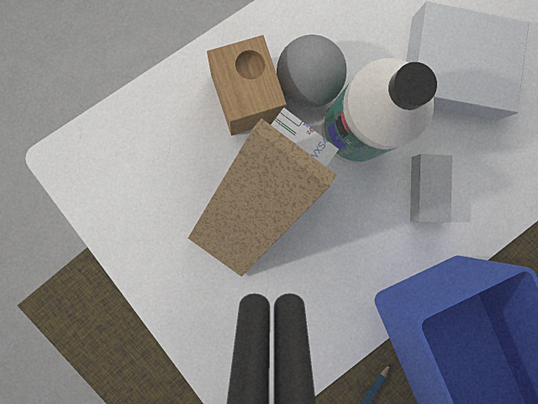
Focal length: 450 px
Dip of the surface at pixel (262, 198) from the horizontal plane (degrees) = 57
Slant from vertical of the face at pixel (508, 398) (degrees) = 90
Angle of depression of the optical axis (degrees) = 86
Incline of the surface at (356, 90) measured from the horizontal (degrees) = 56
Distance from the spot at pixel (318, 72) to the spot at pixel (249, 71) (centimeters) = 6
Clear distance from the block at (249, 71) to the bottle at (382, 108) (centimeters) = 4
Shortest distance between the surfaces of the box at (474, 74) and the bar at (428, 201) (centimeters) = 5
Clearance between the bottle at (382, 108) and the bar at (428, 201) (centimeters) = 3
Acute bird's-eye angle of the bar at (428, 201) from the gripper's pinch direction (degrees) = 88
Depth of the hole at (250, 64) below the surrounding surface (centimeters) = 1
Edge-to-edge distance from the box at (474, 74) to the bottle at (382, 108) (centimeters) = 2
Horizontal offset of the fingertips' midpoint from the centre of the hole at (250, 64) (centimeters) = 16
